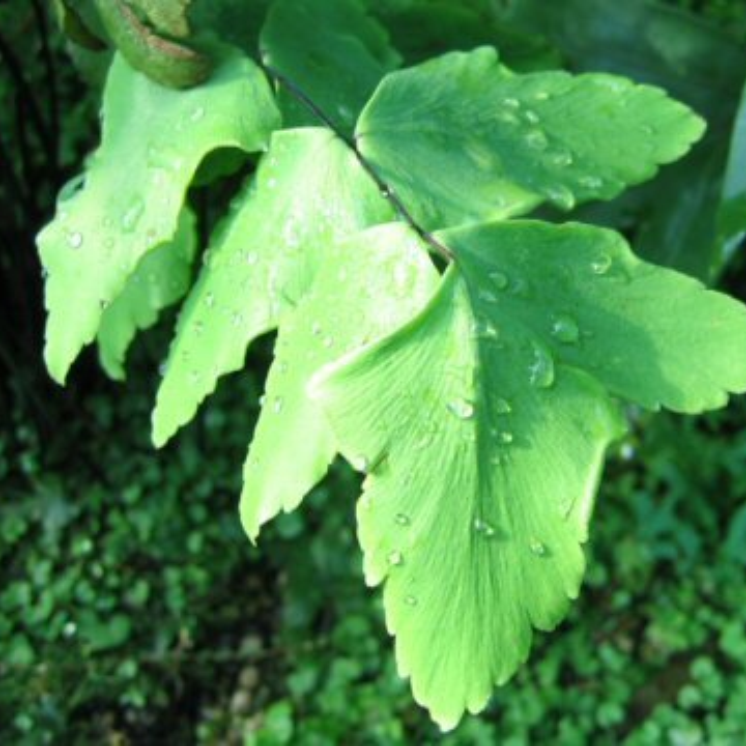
> Estimate the real-world distance between the surface at 121,129 and the thin branch at 363,162. (Unit: centimeters) Tell me briefly.
Around 4.0cm, point to point.
> What distance is the thin branch at 363,162 from the camera at? (Unit: centimeters) Tell me briefly.
Looks like 23.2cm.
> the surface at 492,334 further than 9cm from cam
(Y/N)
Y
> Is the surface at 121,129 less than 14cm from the camera? (Y/N)
N
> Can you tell how far the surface at 185,361 is from the camera? (Unit: centimeters) Tell me briefly.
About 23.7cm.
> Estimate, in the real 3D scene, the distance from the surface at 492,334 to the surface at 56,247. (Unit: centimeters) Tell me briefly.
~6.9cm
